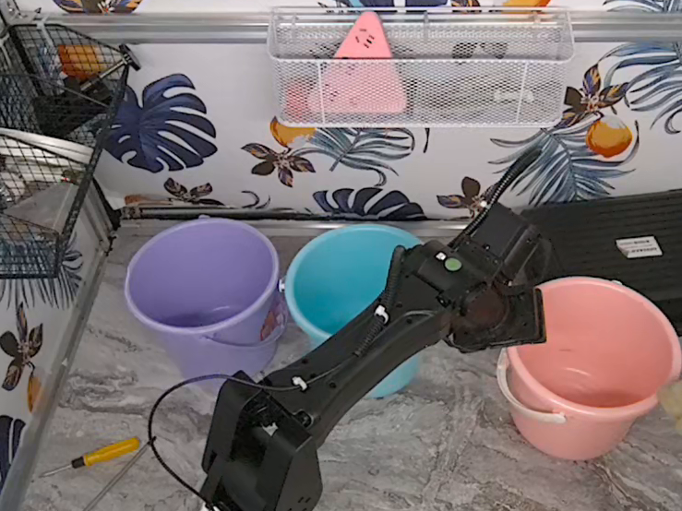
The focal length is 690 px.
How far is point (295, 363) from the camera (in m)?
0.577
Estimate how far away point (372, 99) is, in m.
0.899
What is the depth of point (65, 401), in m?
1.021
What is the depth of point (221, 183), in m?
1.245
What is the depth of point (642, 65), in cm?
101.3
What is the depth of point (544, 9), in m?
0.944
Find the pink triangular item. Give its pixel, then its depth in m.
(362, 75), 0.937 m
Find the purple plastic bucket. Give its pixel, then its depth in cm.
(211, 289), 94.0 cm
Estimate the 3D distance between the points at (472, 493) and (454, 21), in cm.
64.0
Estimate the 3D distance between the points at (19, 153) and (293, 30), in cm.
38.2
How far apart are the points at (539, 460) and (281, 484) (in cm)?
51.2
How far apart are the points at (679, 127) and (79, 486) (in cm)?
104.7
